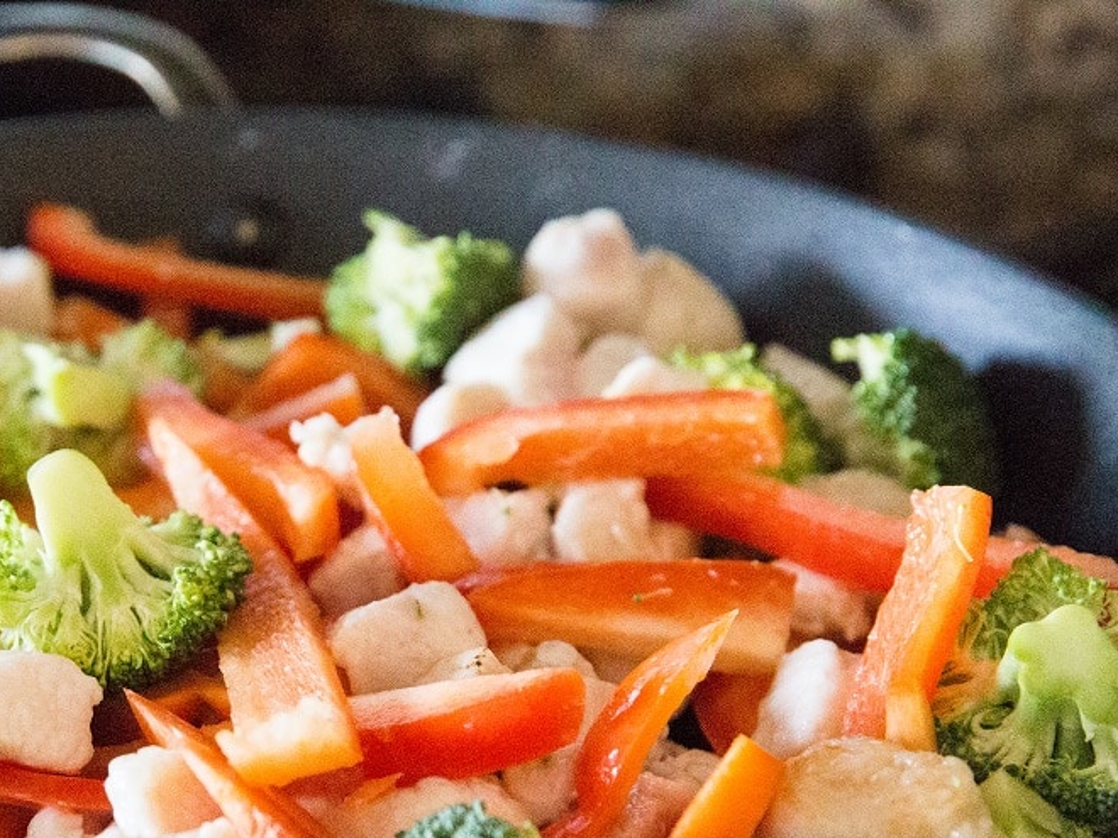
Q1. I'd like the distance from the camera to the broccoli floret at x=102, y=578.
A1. Around 15.9 inches.

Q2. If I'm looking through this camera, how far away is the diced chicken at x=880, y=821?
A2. The depth is 14.8 inches.

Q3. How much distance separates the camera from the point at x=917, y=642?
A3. It's about 15.6 inches away.

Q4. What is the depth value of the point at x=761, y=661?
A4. That's 16.3 inches.

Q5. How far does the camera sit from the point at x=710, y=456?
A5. Maybe 17.0 inches.

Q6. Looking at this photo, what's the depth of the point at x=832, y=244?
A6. Close to 19.1 inches.

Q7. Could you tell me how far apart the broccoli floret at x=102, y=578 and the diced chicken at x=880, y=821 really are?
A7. It comes to 4.7 inches.

